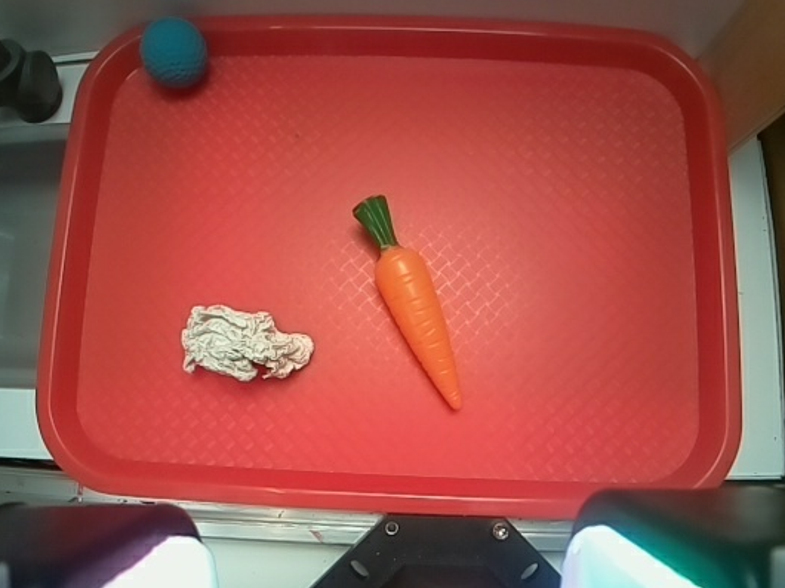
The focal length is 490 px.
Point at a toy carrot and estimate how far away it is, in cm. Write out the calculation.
Position in the image: (415, 305)
Opposite edges: (363, 200), (460, 393)
Span in the image = √((460 − 363)² + (393 − 200)²) = 216 px
Physical span ≈ 12.5 cm
Distance = focal length × physical span ÷ span in the image = 490 × 12.5 ÷ 216 = 28.4 cm
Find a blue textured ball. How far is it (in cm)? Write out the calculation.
Position in the image: (175, 52)
Opposite edges: (141, 54), (208, 54)
Span in the image = 208 − 141 = 67 px
Physical span ≈ 4.2 cm
Distance = focal length × physical span ÷ span in the image = 490 × 4.2 ÷ 67 = 30.7 cm
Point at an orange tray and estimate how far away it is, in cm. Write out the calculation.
Position in the image: (556, 221)
Opposite edges: (54, 252), (735, 277)
Span in the image = √((735 − 54)² + (277 − 252)²) = 681 px
Physical span ≈ 41.9 cm
Distance = focal length × physical span ÷ span in the image = 490 × 41.9 ÷ 681 = 30.1 cm
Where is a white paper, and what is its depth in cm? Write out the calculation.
Position in the image: (243, 342)
Opposite edges: (181, 335), (309, 356)
Span in the image = √((309 − 181)² + (356 − 335)²) = 130 px
Physical span ≈ 7.5 cm
Distance = focal length × physical span ÷ span in the image = 490 × 7.5 ÷ 130 = 28.3 cm
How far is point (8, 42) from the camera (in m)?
0.287
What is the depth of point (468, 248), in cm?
30.0
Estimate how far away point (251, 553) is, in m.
0.287
